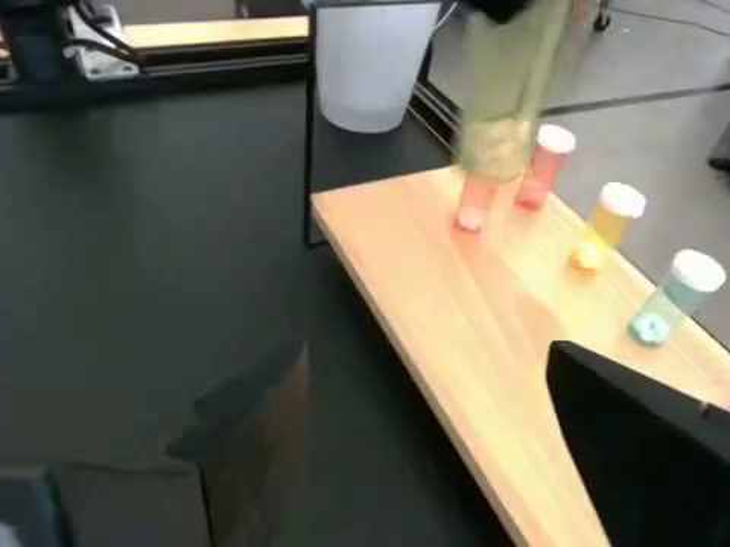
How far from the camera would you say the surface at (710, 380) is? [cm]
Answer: 29.4 centimetres
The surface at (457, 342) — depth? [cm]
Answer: 29.4 centimetres
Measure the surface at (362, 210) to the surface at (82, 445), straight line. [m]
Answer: 0.229 metres
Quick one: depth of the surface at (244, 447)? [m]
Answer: 0.070 metres
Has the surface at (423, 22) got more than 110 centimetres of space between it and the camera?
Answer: No
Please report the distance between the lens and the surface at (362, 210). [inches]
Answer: 14.4 inches
